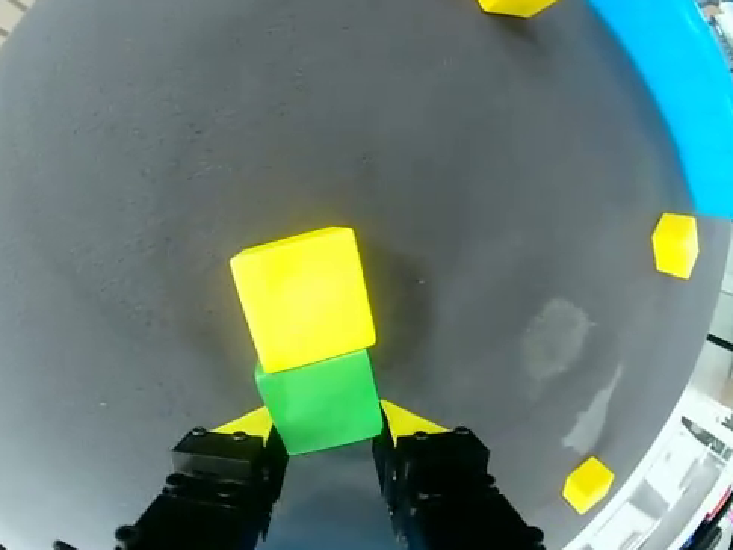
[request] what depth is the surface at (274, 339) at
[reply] 7.1cm
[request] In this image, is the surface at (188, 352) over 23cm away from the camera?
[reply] No
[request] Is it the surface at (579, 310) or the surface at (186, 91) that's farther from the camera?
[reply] The surface at (579, 310)
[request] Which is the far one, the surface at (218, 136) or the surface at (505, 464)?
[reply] The surface at (505, 464)
